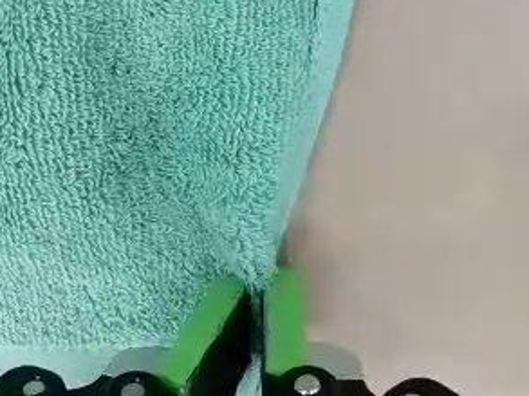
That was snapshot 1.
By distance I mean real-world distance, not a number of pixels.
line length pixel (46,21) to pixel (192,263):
64 mm
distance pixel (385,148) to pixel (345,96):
16 mm
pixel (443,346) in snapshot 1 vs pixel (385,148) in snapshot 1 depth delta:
25 mm
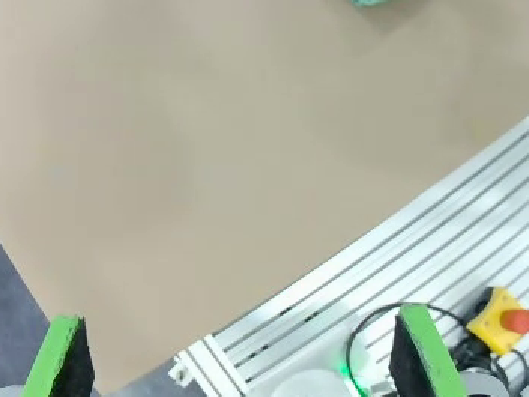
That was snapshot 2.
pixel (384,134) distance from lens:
667 mm
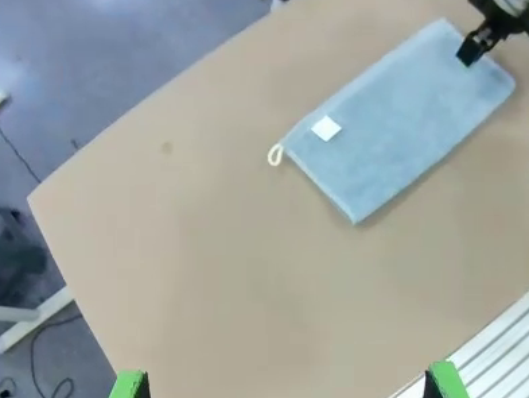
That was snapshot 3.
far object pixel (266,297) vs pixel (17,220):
pixel (17,220)
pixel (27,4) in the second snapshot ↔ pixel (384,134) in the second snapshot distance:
501 mm
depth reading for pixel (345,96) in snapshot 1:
144 mm
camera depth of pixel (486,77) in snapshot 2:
671 mm
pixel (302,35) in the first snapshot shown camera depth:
138 mm
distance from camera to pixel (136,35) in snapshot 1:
133 mm
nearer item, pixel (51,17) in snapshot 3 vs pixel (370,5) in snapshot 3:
pixel (370,5) in snapshot 3
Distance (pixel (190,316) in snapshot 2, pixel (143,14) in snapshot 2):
386 mm
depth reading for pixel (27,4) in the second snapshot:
654 mm
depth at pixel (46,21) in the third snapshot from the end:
127 mm
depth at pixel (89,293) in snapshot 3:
727 mm
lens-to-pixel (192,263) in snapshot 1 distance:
152 mm
